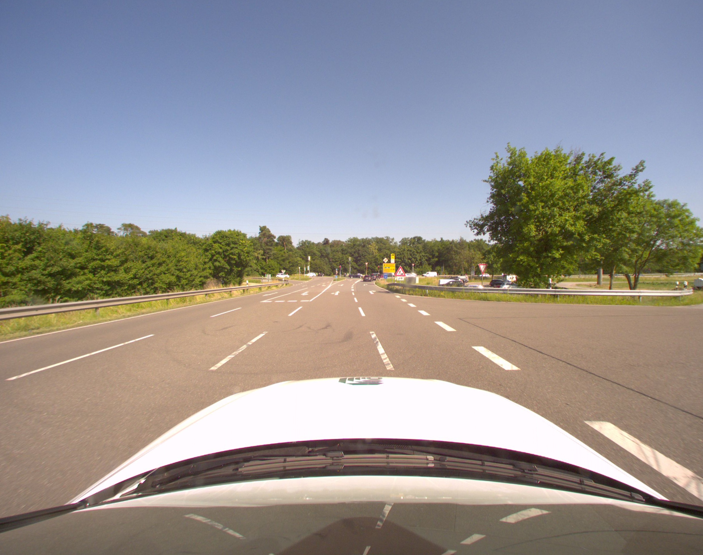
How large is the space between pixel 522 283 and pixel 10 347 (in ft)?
79.1

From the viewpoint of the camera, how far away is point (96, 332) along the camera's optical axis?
26.3 feet

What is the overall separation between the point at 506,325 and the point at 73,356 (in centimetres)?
1047

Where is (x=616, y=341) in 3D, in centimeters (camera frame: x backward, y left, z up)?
(-574, -581, -138)

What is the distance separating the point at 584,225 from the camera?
590 inches

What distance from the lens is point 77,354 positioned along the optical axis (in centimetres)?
557

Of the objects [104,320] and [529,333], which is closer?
[529,333]

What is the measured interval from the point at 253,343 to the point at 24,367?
377 centimetres

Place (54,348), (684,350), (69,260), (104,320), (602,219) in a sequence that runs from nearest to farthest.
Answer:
(684,350) < (54,348) < (104,320) < (602,219) < (69,260)

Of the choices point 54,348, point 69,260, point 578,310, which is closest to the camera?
point 54,348

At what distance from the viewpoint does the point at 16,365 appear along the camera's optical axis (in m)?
5.00

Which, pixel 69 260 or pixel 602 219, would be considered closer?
pixel 602 219

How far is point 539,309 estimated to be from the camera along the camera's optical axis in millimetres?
11405

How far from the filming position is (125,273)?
76.8 ft

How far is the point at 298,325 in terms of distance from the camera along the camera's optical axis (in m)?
8.35

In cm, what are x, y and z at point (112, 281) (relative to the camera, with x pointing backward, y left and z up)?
(-2112, 1855, -34)

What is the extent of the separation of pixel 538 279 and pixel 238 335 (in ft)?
61.7

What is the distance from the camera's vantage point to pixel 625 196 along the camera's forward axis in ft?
48.4

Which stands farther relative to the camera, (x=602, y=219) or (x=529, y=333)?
(x=602, y=219)

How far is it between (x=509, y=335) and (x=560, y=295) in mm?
10965

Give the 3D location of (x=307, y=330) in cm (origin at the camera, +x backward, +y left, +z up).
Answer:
(-763, 125, -149)

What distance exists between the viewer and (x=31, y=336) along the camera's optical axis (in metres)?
7.48

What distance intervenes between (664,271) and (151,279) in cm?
4826
